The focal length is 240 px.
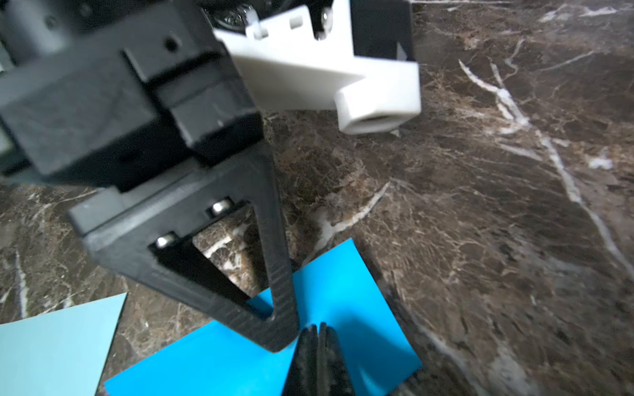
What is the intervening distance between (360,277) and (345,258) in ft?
0.034

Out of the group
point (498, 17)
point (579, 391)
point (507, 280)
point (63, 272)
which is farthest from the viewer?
point (498, 17)

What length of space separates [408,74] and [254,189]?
0.240 feet

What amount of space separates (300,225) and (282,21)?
0.320 ft

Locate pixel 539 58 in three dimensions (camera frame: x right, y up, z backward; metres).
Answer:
(0.157, 0.092, -0.172)

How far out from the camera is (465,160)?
0.471 ft

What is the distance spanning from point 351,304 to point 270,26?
11.6cm

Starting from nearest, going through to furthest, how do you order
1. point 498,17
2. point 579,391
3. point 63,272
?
point 579,391
point 63,272
point 498,17

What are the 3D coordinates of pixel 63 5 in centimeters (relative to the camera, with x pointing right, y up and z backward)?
(-6.8, 4.8, -6.4)

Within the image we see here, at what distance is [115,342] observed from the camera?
0.138m

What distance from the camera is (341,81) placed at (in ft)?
0.317

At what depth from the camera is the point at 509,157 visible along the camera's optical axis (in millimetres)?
137

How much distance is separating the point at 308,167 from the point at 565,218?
13.9cm

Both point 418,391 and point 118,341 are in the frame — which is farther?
point 118,341

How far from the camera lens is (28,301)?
0.174 meters

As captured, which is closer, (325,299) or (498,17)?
(325,299)

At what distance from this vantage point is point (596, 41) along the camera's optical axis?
16.7cm

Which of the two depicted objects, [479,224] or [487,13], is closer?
[479,224]

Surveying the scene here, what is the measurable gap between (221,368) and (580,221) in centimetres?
16.7

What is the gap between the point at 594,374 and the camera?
8.4 cm

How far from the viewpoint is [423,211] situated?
0.437 feet

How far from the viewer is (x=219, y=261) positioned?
0.149 meters

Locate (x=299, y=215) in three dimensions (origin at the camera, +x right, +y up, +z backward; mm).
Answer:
(-11, -10, -153)
